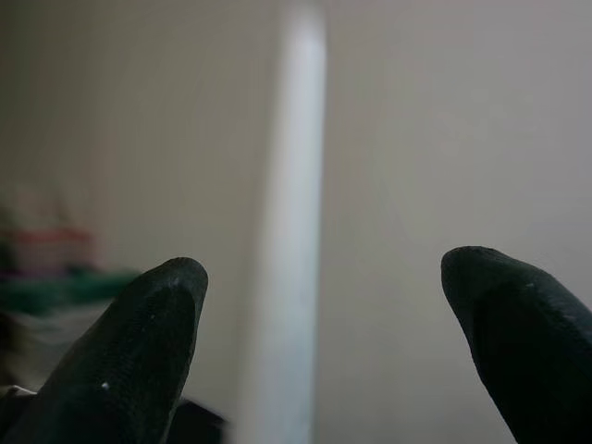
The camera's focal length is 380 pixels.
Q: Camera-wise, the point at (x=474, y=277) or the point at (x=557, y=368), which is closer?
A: The point at (x=557, y=368) sits closer.
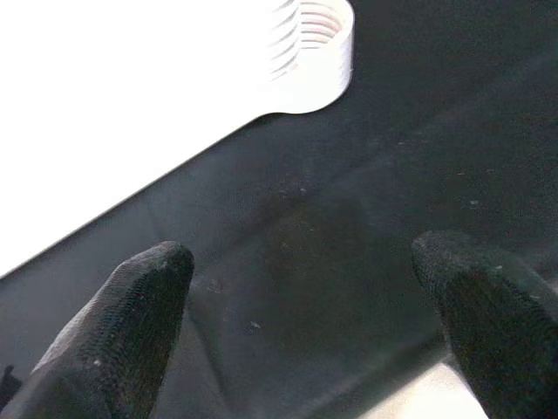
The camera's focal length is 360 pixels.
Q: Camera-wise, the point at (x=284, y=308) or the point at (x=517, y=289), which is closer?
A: The point at (x=517, y=289) sits closer.
